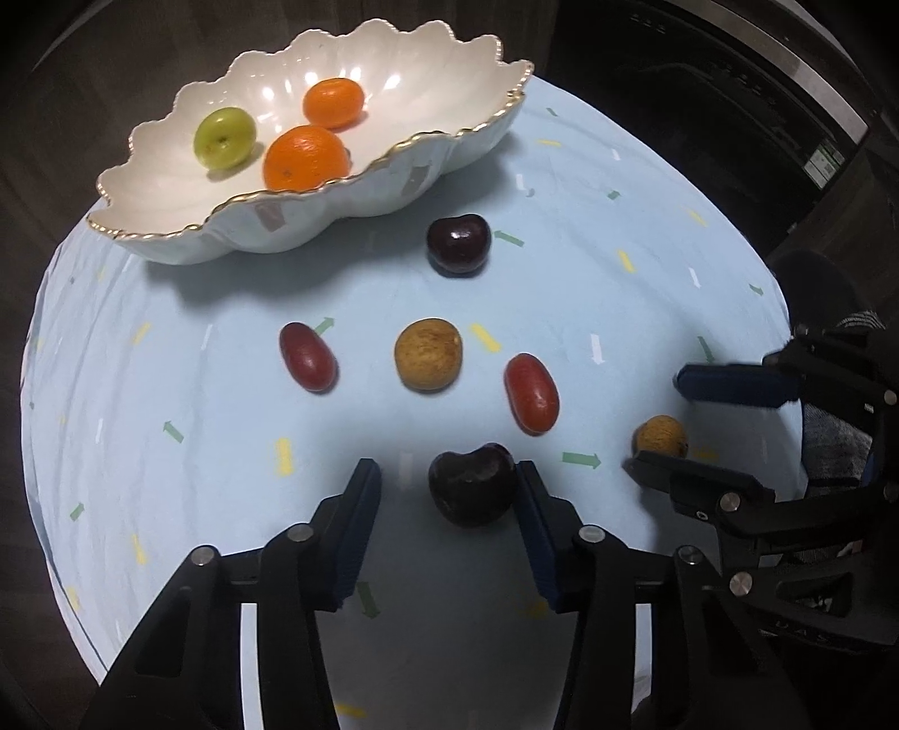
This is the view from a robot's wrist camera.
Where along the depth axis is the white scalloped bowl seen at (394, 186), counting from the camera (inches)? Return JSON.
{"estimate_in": 4.6}

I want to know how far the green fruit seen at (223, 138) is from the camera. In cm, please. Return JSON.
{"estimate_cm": 15.0}

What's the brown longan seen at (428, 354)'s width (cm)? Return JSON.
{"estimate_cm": 2.5}

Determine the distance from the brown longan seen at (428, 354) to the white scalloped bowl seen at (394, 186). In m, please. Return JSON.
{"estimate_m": 0.067}

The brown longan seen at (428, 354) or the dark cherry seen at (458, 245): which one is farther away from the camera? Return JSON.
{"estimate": "dark cherry"}

